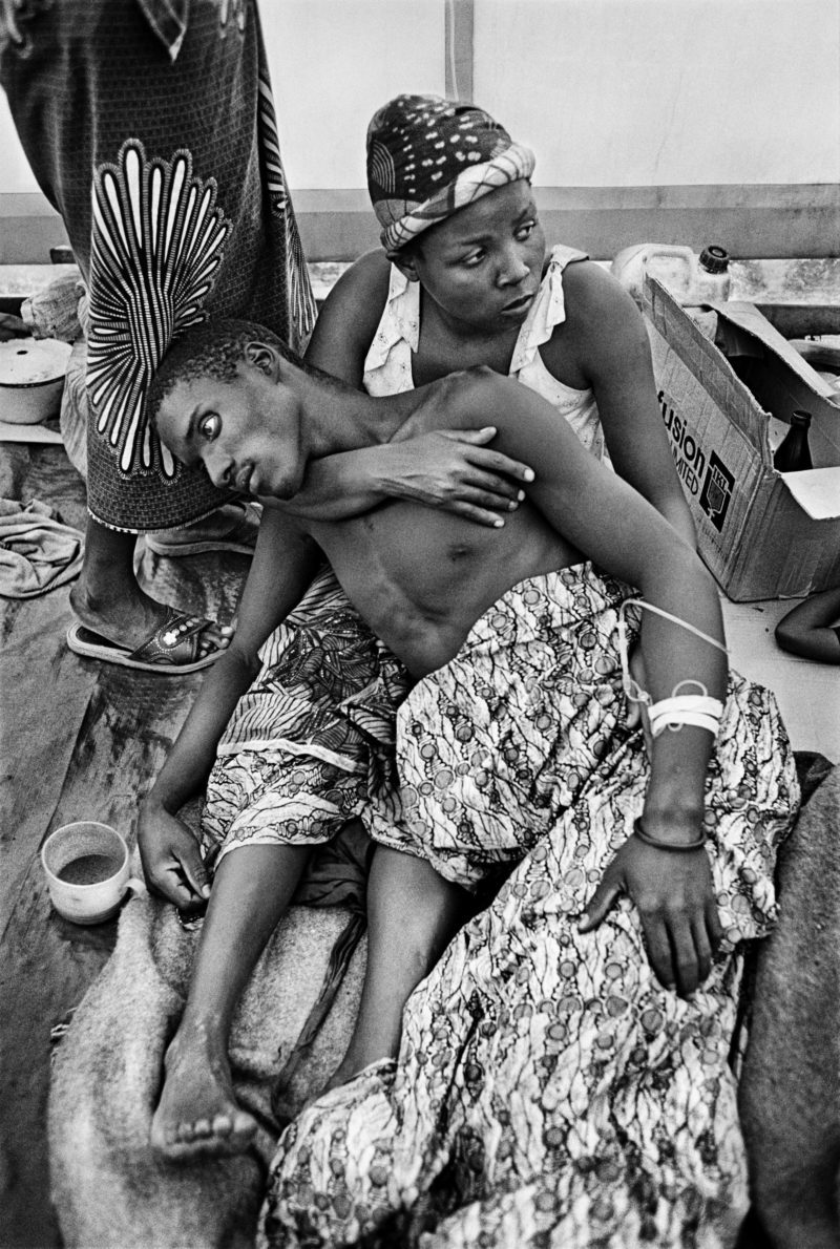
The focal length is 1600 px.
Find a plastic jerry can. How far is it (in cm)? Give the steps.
Location: (675, 271)
Edge pixels: (611, 263), (730, 278)
Apparent size = √((730 - 611)² + (278 - 263)²) = 120 px
True size ≈ 20.8 cm
Depth = focal length · true size / apparent size = 1600 · 20.8 / 120 = 277.3 cm
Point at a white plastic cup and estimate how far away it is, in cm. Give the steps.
Location: (87, 871)
Edge pixels: (77, 822), (100, 924)
Apparent size = √((100 - 77)² + (924 - 822)²) = 105 px
True size ≈ 12.5 cm
Depth = focal length · true size / apparent size = 1600 · 12.5 / 105 = 190.5 cm
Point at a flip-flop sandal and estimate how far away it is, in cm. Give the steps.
Location: (155, 648)
Edge pixels: (69, 646), (223, 646)
Apparent size = 223 - 69 = 154 px
True size ≈ 22.2 cm
Depth = focal length · true size / apparent size = 1600 · 22.2 / 154 = 230.6 cm
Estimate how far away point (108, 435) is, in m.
2.039
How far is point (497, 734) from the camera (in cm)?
164.3
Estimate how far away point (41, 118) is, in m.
1.830
